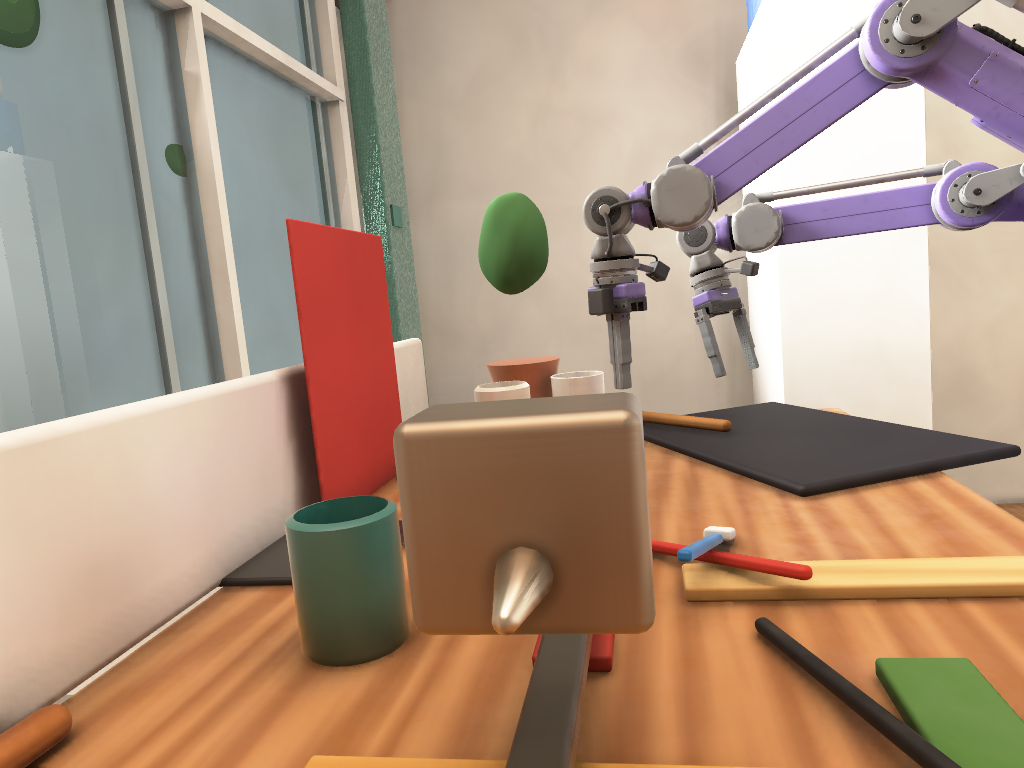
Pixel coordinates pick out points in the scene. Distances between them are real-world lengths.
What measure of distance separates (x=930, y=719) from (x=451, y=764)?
9.26 inches

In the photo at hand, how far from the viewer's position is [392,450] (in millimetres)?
1018

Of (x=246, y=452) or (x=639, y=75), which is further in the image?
(x=639, y=75)

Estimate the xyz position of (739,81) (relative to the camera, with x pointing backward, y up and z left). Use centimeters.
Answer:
(-261.0, 109.2, -82.1)

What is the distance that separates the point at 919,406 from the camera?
2138 mm

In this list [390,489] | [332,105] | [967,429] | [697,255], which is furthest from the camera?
[967,429]

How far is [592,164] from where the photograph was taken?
299.0cm

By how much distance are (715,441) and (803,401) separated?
1.345 m

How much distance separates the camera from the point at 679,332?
301.9 centimetres

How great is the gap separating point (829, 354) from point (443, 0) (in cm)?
212.3

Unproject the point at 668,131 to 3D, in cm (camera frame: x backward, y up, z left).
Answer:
(-292.2, 102.0, -63.2)

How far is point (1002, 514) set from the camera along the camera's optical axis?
65.4 centimetres

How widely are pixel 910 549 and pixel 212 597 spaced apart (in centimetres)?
59.3

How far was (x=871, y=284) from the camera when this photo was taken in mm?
2116

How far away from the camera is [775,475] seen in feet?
2.620

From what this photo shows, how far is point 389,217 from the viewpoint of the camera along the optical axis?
2750 mm

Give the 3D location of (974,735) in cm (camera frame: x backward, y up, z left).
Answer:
(-33.9, -16.5, -21.7)

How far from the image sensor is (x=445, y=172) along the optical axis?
10.172 feet

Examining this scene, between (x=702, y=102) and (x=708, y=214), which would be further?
(x=702, y=102)

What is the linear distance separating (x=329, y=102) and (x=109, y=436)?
2.360 m

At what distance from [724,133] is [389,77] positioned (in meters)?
2.188

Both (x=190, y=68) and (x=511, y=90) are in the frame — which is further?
(x=511, y=90)

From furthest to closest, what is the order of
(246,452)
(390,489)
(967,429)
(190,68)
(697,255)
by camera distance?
(967,429), (190,68), (697,255), (390,489), (246,452)
